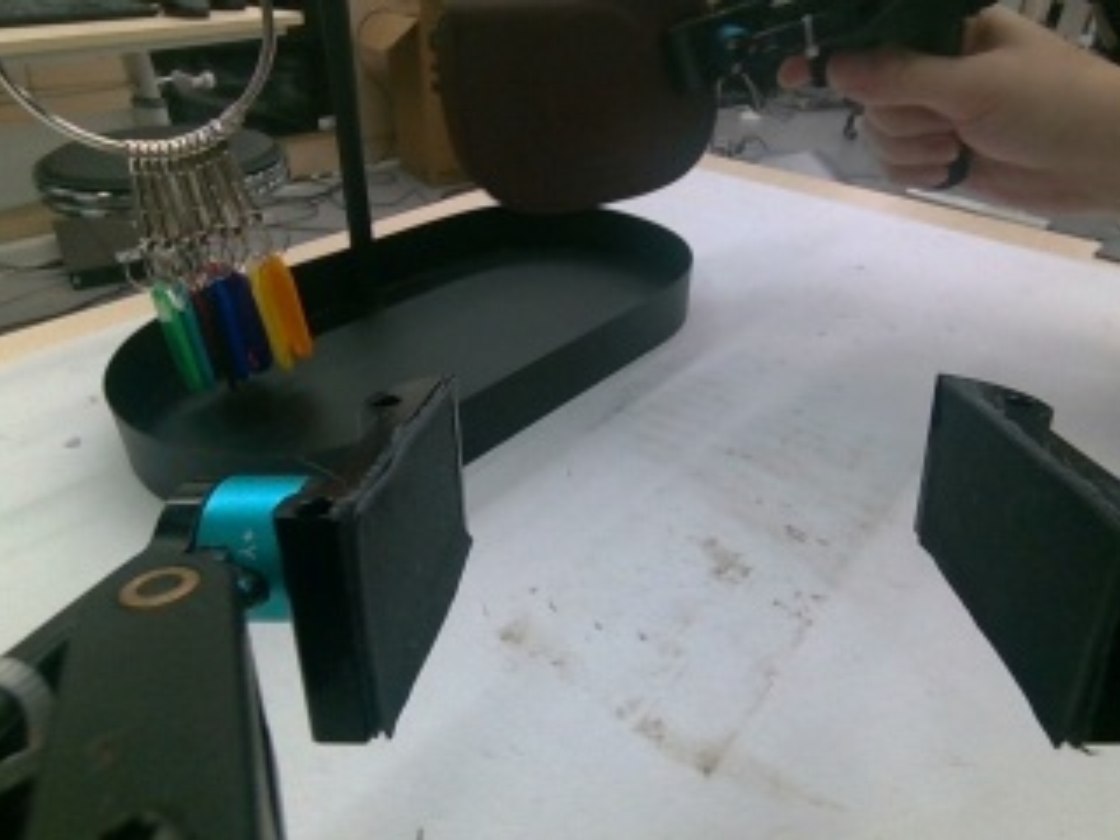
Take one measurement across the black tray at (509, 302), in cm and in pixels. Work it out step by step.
Real span ≈ 28.6 cm
Edge pixels: (123, 440), (689, 267)
Span in pixels = √((689 − 123)² + (440 − 267)²) = 592 px
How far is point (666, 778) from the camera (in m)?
0.194
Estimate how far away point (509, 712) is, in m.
0.208
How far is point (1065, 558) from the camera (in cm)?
7.8
